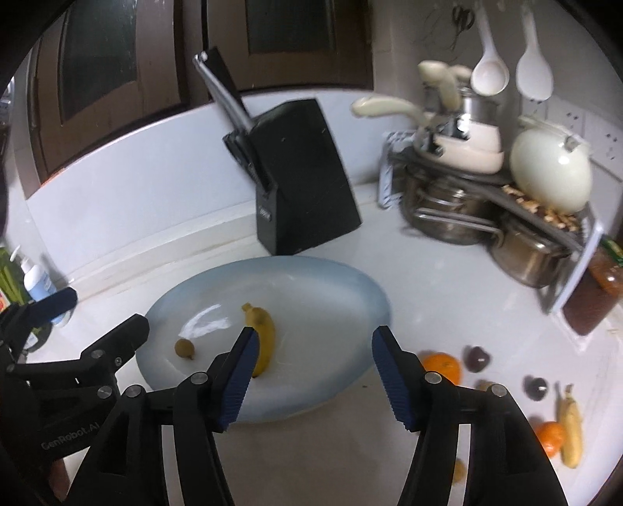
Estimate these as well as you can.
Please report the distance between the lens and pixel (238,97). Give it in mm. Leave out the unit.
217

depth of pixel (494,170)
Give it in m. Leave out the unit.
0.29

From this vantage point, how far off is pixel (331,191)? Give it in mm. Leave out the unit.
350

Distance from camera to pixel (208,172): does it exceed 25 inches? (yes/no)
no

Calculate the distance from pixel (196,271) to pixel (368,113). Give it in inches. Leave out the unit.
14

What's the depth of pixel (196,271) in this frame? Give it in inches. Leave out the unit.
15

